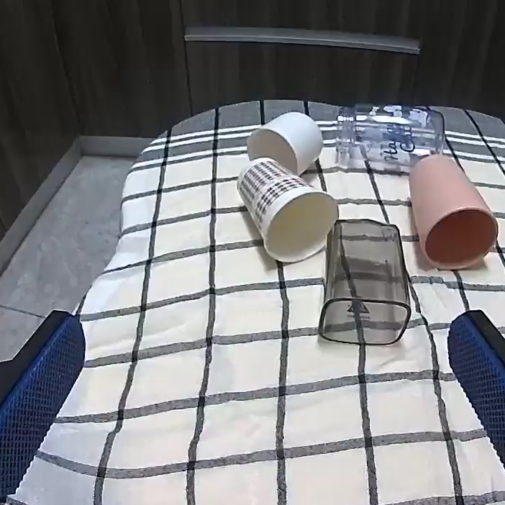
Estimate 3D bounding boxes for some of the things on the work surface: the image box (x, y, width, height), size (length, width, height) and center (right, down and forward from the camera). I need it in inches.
- small white cup: [237, 158, 101, 105]; [3.4, 2.8, 2.7]; [1.1, -1.7, 16.2] in

